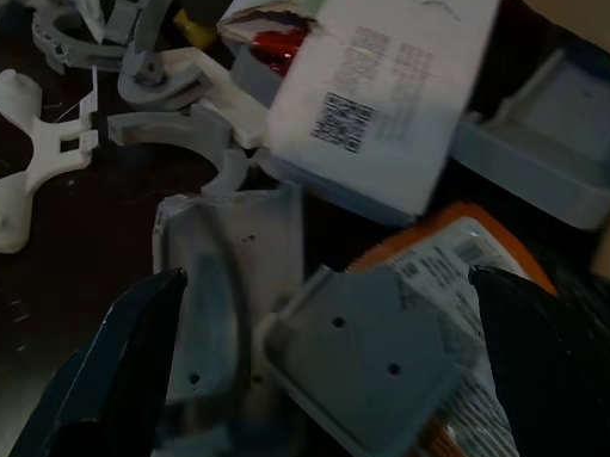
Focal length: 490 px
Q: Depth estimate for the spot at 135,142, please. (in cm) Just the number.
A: 18.9
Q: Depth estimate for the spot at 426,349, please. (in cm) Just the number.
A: 12.9
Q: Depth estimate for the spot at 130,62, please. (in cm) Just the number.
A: 19.9
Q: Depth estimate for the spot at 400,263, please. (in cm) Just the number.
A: 14.4
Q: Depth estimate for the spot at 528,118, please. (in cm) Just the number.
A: 16.9
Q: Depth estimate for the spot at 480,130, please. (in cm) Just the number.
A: 16.1
